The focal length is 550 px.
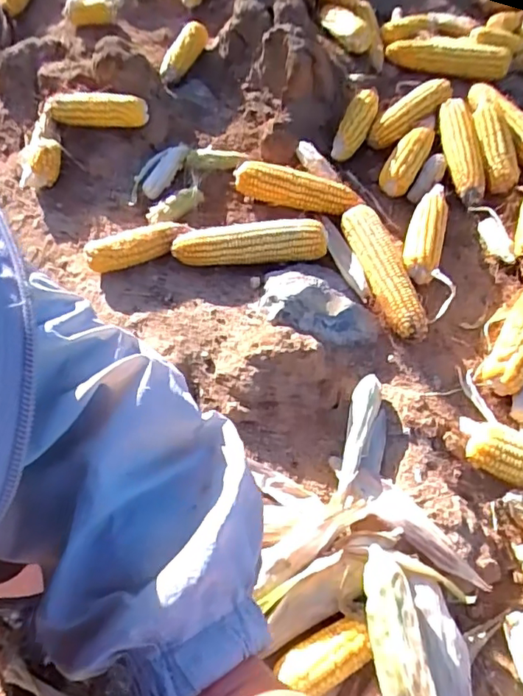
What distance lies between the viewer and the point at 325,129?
95.8 cm

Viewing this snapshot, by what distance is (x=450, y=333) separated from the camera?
698 millimetres

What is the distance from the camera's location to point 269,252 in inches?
27.35

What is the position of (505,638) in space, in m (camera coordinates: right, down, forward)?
(0.227, 0.271, 0.510)

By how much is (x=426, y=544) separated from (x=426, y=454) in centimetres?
9.9

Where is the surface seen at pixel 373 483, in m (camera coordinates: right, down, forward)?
(0.117, 0.141, 0.570)

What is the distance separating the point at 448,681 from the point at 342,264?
1.582 ft

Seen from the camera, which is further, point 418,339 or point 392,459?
point 418,339

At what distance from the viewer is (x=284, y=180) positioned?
2.451 feet

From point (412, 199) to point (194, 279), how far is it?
0.37 metres

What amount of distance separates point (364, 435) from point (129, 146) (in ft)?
1.73

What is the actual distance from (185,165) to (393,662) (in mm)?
671

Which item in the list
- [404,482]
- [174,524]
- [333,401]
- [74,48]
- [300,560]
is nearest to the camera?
[174,524]

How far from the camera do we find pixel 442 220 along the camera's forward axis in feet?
2.59

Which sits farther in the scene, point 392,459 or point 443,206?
point 443,206

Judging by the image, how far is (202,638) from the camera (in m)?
0.22

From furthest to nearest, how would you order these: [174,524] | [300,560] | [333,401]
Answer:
[333,401], [300,560], [174,524]

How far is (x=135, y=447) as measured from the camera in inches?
9.90

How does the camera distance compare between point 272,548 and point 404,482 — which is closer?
point 272,548

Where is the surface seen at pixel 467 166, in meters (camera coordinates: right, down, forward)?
(0.320, -0.282, 0.852)

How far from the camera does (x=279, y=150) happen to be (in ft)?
2.72

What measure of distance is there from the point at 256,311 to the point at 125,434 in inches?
16.57

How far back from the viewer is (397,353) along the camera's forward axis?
2.204ft
